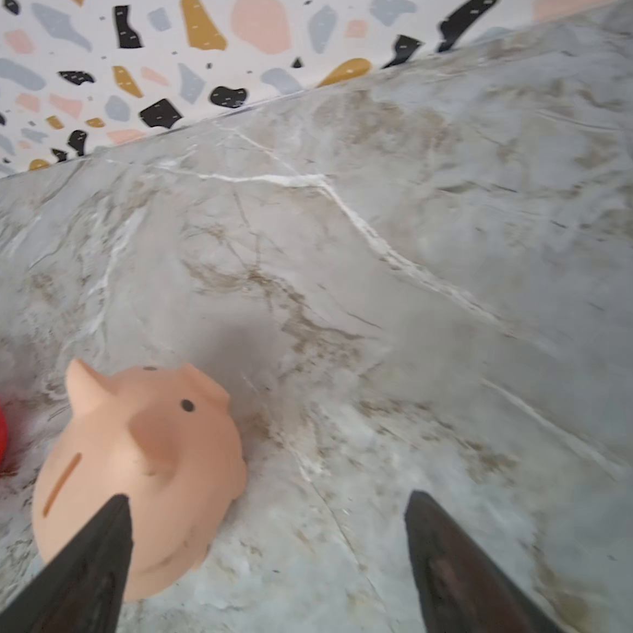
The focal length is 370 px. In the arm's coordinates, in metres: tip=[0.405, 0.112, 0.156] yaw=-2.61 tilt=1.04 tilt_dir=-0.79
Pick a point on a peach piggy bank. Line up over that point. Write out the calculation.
Peach piggy bank: pixel (144, 460)
Going straight down, the gripper lands at: (367, 524)
Gap right in the image: about -0.076 m
Gap up in the image: about 0.020 m
Image right, in the arm's axes = (cos(yaw), sin(yaw)) = (cos(-2.61), sin(-2.61)) = (-0.862, -0.507)
Image up, in the arm's axes = (-sin(yaw), cos(yaw)) = (0.507, -0.862)
Move = gap right * image right + gap up * image up = -0.076 * (-0.862, -0.507) + 0.020 * (0.507, -0.862) = (0.076, 0.021) m
Goal = tip + move = (0.405, 0.112) + (0.076, 0.021) = (0.481, 0.133) m
Length of the move = sqrt(0.076^2 + 0.021^2) = 0.079 m
Lined up to begin with (within 0.02 m)? 0.079 >= 0.02, so no
